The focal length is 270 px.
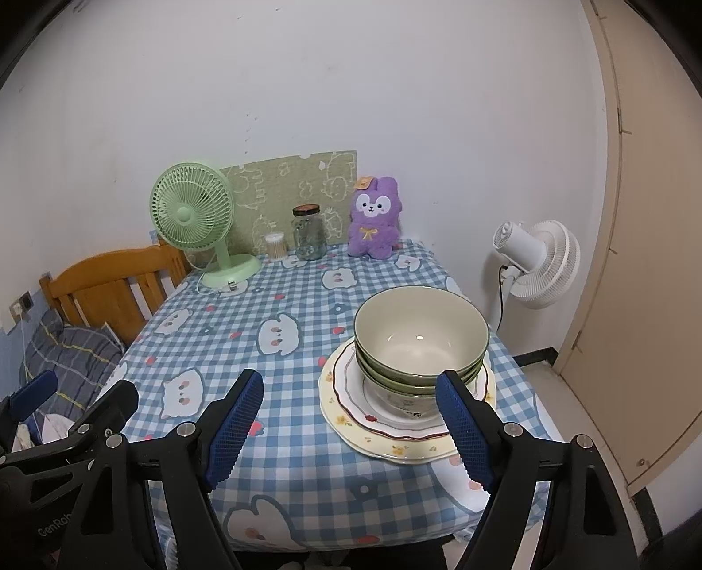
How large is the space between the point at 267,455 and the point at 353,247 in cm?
55.2

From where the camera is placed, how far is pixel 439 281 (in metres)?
0.572

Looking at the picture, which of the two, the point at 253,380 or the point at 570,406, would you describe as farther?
the point at 570,406

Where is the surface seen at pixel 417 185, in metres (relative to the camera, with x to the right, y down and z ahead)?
(0.193, -0.294, 0.746)

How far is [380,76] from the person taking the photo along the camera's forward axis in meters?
0.587

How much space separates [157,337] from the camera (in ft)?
1.475

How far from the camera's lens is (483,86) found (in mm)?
600

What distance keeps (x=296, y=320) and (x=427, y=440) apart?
0.331 metres

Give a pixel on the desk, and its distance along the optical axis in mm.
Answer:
[285, 352], 408 mm

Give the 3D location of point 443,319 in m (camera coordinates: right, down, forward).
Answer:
(0.099, 0.036, 0.280)

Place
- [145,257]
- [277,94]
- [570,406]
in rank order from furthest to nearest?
1. [570,406]
2. [145,257]
3. [277,94]

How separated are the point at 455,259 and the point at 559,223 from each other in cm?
37.8

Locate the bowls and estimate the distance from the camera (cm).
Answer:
(419, 347), 27.8 cm

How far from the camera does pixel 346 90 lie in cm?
60.2

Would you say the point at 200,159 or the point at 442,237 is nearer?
the point at 200,159

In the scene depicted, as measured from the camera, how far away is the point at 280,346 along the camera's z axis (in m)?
0.424

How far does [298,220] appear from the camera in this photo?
2.237 ft

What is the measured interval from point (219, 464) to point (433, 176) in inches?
32.42

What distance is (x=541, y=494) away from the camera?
0.164m
